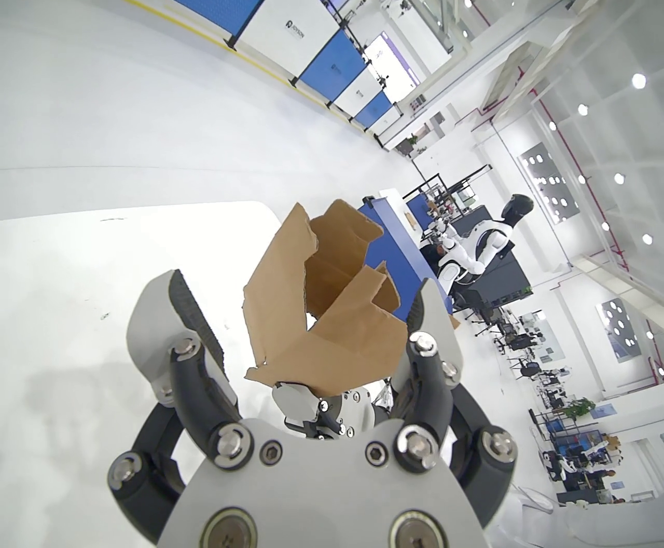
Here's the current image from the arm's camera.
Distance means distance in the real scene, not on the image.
### How far from point column 258, row 133 is point column 250, row 79?
1.03 m

### What's the depth to point column 400, row 133?
6.03 m

### Need depth of point column 258, row 133 from the camera.
2.33 m

### Could you estimate how far point column 235, row 50 is from the camera?
2.83 m

